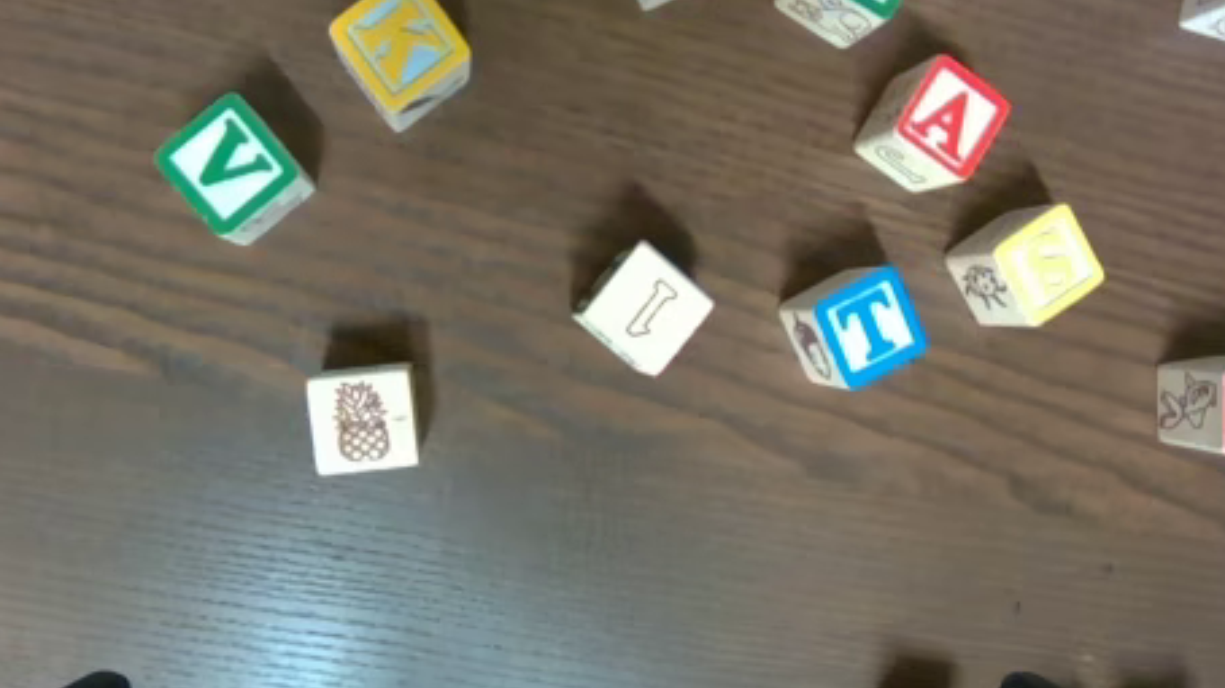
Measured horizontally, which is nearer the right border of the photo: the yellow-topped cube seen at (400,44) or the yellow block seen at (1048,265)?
The yellow block
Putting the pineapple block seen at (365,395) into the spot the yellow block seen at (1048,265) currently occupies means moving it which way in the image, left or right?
Right
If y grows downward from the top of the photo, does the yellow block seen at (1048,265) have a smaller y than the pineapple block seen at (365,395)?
Yes
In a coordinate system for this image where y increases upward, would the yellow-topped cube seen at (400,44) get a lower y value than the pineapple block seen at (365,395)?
No
